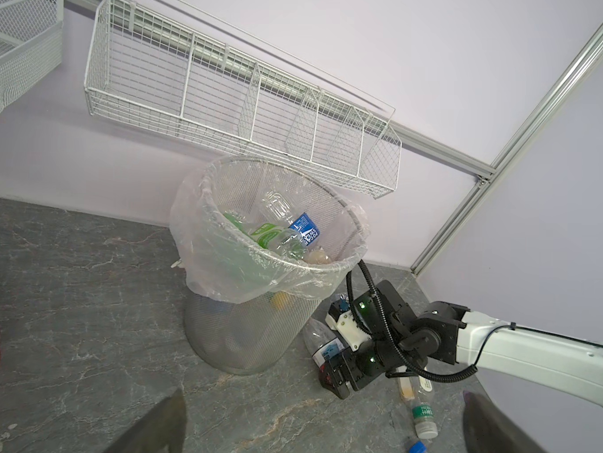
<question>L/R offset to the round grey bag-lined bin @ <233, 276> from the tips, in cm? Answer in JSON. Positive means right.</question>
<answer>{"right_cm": -10.0}</answer>
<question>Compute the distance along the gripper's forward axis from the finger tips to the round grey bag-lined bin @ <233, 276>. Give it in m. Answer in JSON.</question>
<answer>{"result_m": 0.247}</answer>
